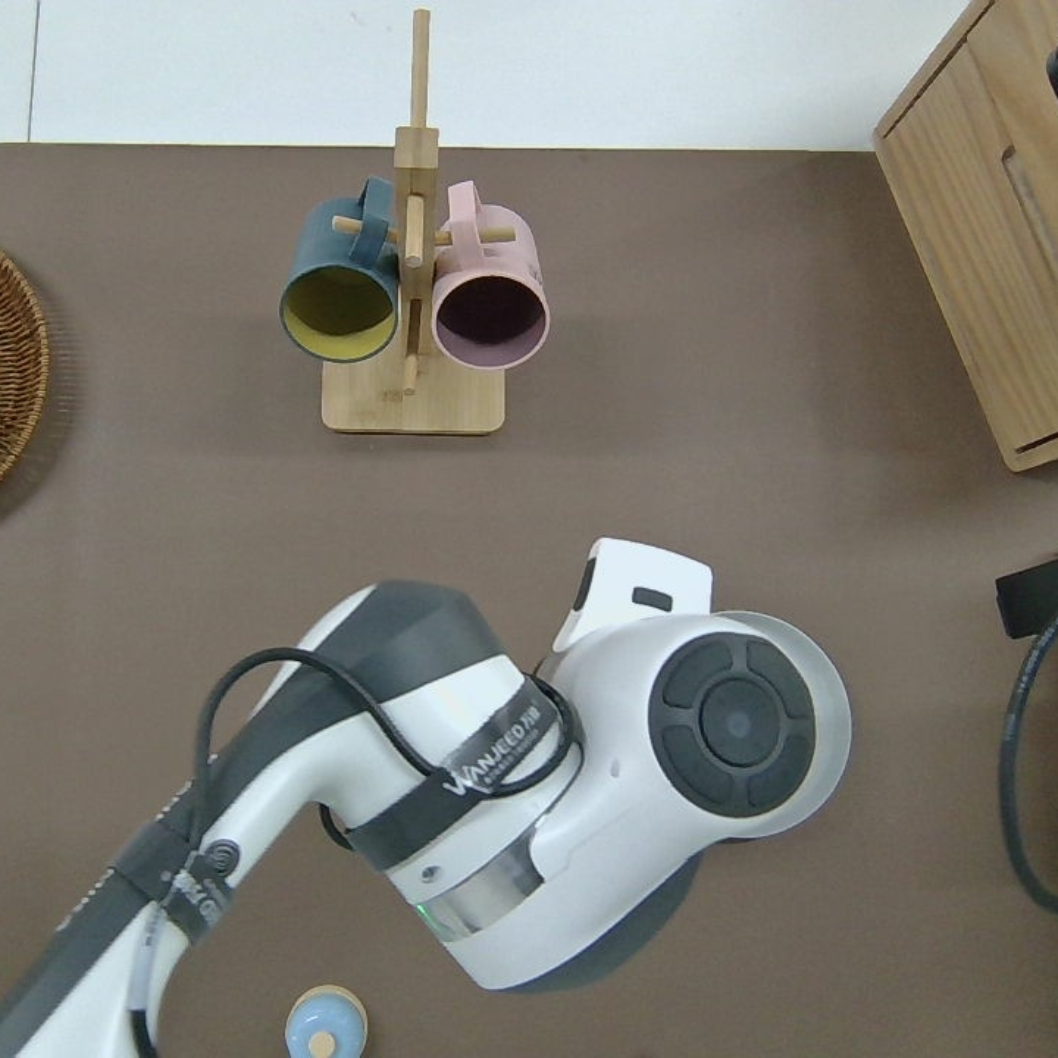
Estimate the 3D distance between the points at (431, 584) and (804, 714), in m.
0.155
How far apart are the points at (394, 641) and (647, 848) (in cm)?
12.1
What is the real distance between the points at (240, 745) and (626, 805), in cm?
14.5
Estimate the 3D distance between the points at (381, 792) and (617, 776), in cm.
9.1
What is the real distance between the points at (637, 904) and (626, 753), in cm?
6.8
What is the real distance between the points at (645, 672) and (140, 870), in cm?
19.4
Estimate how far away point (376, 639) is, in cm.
39.1
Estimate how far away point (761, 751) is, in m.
0.370
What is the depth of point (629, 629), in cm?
43.0
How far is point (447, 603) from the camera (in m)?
0.410
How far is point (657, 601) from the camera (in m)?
0.523
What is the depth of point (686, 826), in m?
0.367
